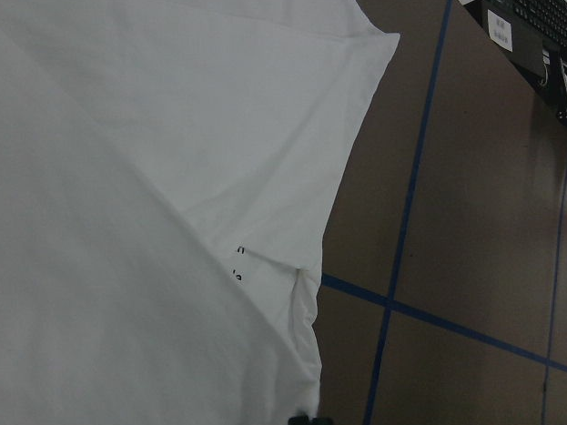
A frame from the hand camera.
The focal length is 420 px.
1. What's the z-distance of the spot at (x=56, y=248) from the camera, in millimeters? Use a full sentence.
From the lens, the spot at (x=56, y=248) is about 227 mm away.
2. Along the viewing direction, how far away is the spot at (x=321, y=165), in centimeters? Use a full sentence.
The z-distance from the camera to the spot at (x=321, y=165) is 37 cm.
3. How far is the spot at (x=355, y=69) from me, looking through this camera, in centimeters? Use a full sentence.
The z-distance from the camera to the spot at (x=355, y=69) is 40 cm.
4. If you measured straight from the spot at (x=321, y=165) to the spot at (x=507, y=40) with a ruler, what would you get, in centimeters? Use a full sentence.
The vector from the spot at (x=321, y=165) to the spot at (x=507, y=40) has a length of 54 cm.
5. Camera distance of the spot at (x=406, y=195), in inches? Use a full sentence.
The camera sees the spot at (x=406, y=195) at a depth of 18 in.
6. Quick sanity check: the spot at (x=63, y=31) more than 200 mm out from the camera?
yep
